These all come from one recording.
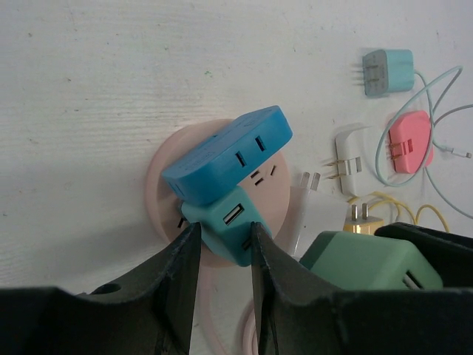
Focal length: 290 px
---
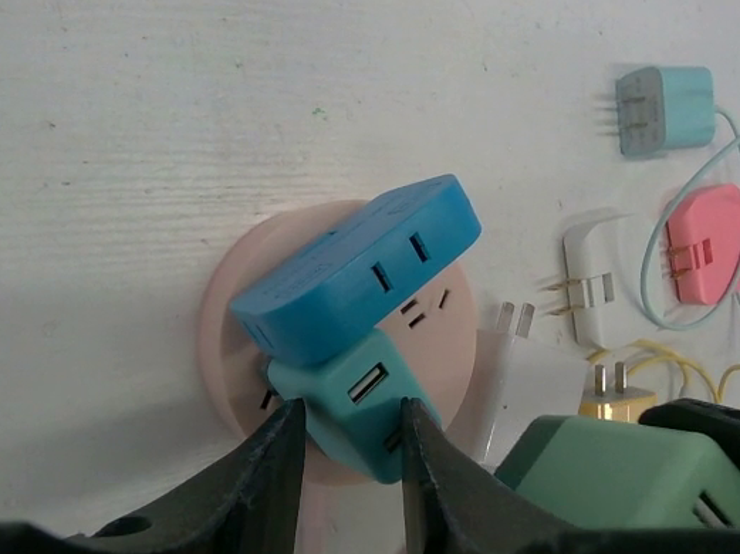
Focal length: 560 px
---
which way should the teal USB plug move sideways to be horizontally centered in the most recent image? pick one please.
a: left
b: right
a
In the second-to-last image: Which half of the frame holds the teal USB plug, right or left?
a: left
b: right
b
